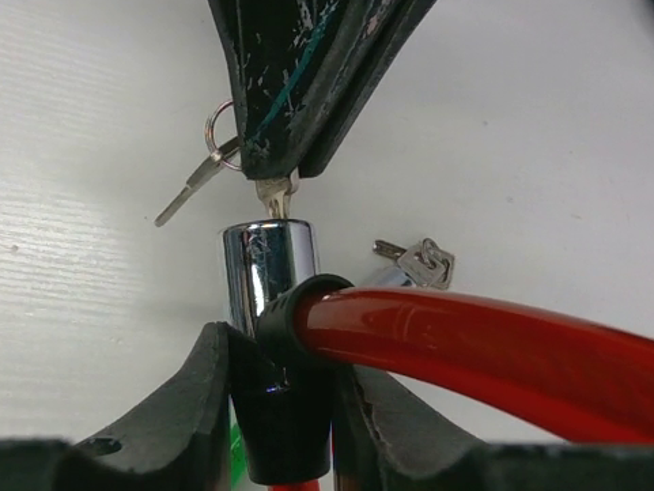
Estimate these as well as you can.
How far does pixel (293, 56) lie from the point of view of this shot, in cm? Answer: 12.6 cm
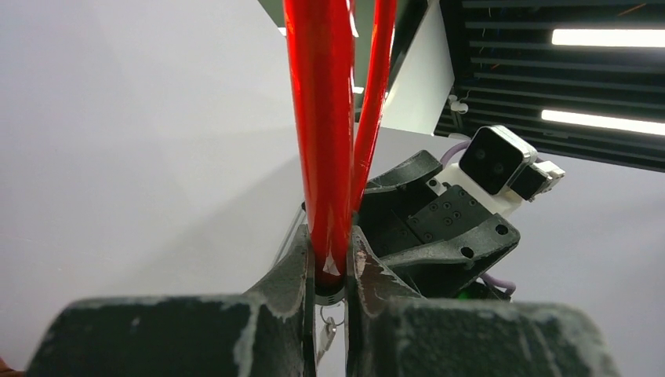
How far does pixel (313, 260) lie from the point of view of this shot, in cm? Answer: 10.7 cm
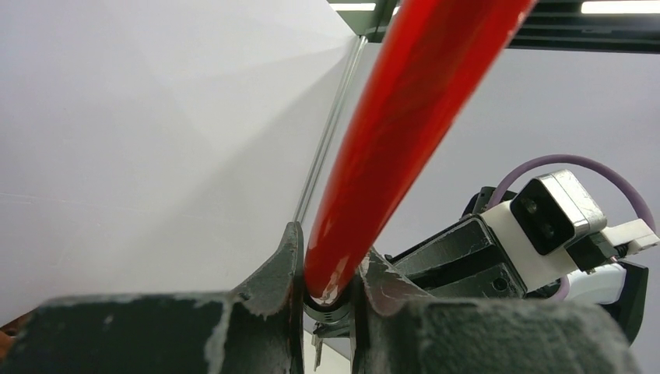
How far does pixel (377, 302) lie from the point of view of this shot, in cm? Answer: 6.8 cm
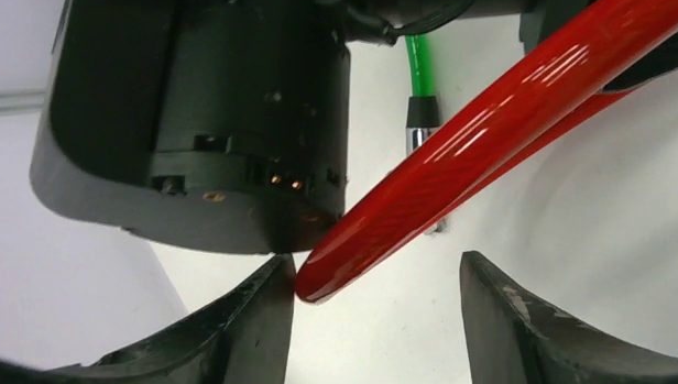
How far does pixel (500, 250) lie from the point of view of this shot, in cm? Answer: 29.1 cm
